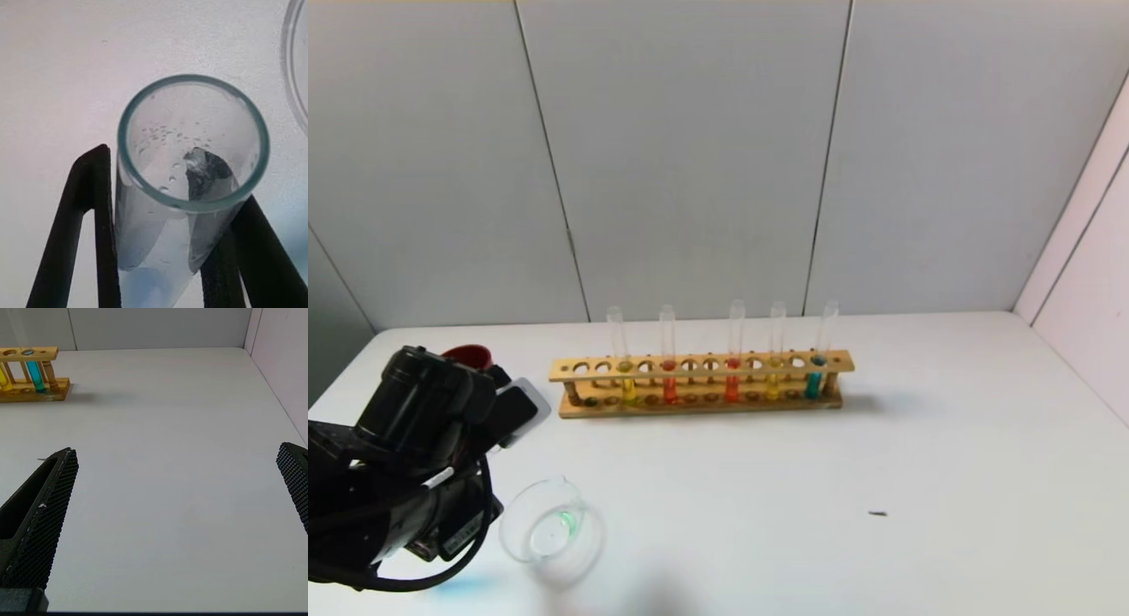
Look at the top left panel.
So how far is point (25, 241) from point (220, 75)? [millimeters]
162
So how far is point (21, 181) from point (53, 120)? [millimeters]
47
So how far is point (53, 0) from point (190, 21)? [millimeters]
78
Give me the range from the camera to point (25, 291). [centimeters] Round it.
33
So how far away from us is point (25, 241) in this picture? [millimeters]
320
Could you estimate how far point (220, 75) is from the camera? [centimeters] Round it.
24
